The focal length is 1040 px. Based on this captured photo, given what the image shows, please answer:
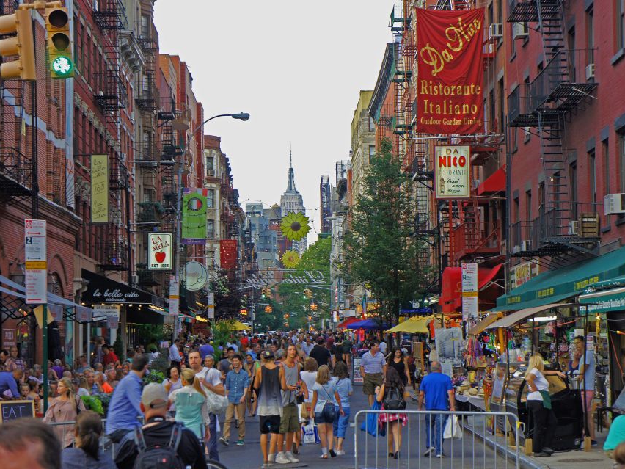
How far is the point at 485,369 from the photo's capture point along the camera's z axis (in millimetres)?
25959

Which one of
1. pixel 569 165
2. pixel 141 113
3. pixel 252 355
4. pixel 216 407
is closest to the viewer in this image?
pixel 216 407

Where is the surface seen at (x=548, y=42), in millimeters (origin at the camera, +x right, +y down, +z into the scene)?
(6562, -5328, 29134)

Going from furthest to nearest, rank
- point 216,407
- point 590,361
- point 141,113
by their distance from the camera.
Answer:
point 141,113 → point 590,361 → point 216,407

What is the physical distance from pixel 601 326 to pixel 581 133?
5418 mm

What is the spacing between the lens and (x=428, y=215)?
190 feet

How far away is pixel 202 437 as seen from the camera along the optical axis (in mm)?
14253

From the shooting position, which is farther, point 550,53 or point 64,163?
point 64,163

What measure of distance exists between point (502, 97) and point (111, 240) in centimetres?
1943

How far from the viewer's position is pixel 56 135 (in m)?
34.8

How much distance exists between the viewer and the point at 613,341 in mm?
23088

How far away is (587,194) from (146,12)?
46908mm

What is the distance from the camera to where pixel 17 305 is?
28028 mm

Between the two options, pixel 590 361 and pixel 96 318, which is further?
pixel 96 318

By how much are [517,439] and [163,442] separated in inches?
250

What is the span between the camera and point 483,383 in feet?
79.2

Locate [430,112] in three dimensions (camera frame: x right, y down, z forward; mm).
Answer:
(3883, -4017, 34503)

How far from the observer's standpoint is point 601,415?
67.8 ft

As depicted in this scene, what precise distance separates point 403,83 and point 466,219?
95.6 feet

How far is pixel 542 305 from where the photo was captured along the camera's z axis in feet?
68.0

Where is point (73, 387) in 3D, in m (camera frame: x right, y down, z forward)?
(-3.70, 2.36, 16.16)

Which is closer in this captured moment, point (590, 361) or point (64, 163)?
point (590, 361)

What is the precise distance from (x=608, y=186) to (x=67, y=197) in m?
19.8
